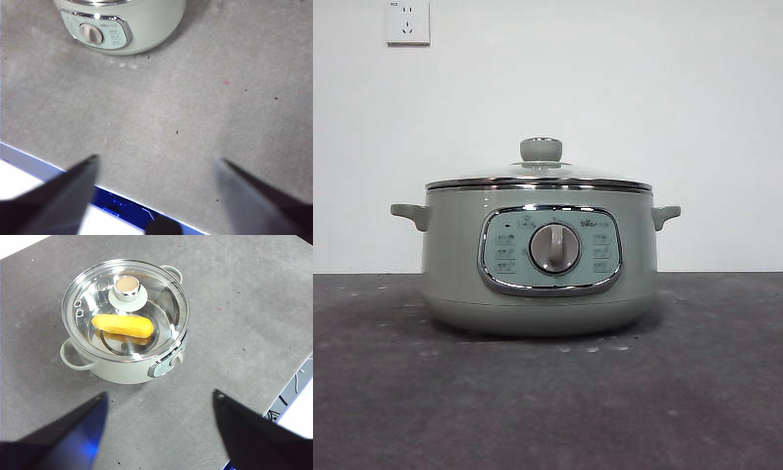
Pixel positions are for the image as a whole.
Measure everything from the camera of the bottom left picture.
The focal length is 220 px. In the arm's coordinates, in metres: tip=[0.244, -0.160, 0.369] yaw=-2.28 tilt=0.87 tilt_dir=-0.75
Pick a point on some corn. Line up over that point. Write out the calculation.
Corn: at (122, 325)
Where the gripper would land: (151, 453)
Error right in the image ~ -0.064 m
Error up in the image ~ 0.225 m
Image right, in the arm's axes = (cos(yaw), sin(yaw)) = (cos(-2.28), sin(-2.28)) = (-0.651, -0.759)
Image up, in the arm's axes = (-sin(yaw), cos(yaw)) = (0.759, -0.651)
Move = error right * image right + error up * image up = -0.064 * (-0.651, -0.759) + 0.225 * (0.759, -0.651) = (0.212, -0.098) m
Target = tip + move = (0.244, -0.160) + (0.212, -0.098) = (0.456, -0.258) m
Distance to move = sqrt(0.212**2 + (-0.098)**2) = 0.234 m
Lined up to begin with (within 0.02 m)? 0.234 >= 0.02, so no
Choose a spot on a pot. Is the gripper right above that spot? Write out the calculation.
Pot: at (125, 369)
Where the gripper would land: (151, 453)
Error right in the image ~ -0.051 m
Error up in the image ~ 0.127 m
Image right, in the arm's axes = (cos(yaw), sin(yaw)) = (cos(-2.28), sin(-2.28)) = (-0.651, -0.759)
Image up, in the arm's axes = (-sin(yaw), cos(yaw)) = (0.759, -0.651)
Move = error right * image right + error up * image up = -0.051 * (-0.651, -0.759) + 0.127 * (0.759, -0.651) = (0.130, -0.044) m
Target = tip + move = (0.244, -0.160) + (0.130, -0.044) = (0.374, -0.204) m
Distance to move = sqrt(0.130**2 + (-0.044)**2) = 0.137 m
Lined up (within 0.02 m)? 0.137 >= 0.02, so no
